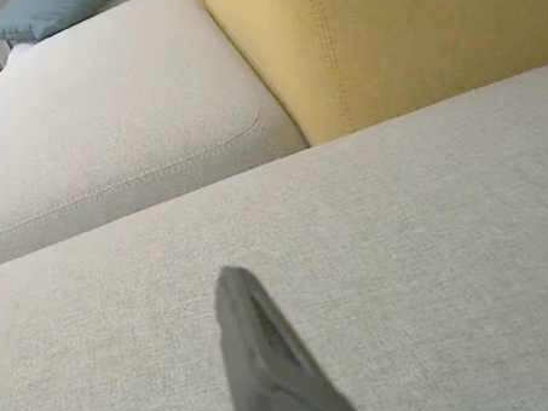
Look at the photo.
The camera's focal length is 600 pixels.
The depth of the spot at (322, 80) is 63.1 cm.
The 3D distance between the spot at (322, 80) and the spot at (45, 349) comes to 40.0 cm.
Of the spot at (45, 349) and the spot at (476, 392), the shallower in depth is the spot at (476, 392).
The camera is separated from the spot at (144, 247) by 42.3 cm.
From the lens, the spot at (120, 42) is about 115.3 cm away.
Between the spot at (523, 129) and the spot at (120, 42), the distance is 89.2 cm.
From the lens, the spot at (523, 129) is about 42.8 cm away.
